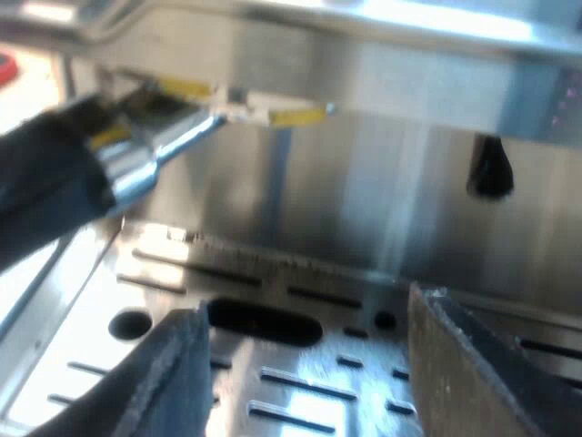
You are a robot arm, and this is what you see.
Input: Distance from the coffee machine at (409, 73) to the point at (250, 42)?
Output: Around 2.4 cm
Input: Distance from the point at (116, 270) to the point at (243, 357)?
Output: Around 8.0 cm
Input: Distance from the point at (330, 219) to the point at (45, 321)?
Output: Around 14.0 cm
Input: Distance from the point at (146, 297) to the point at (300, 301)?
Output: Around 7.3 cm
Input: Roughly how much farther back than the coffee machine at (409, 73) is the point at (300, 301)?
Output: Around 18.9 cm
